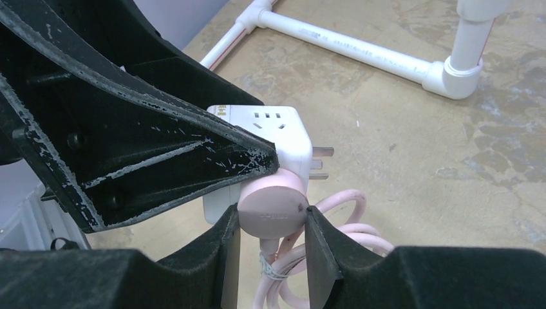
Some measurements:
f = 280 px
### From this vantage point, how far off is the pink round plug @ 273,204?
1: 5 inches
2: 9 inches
1

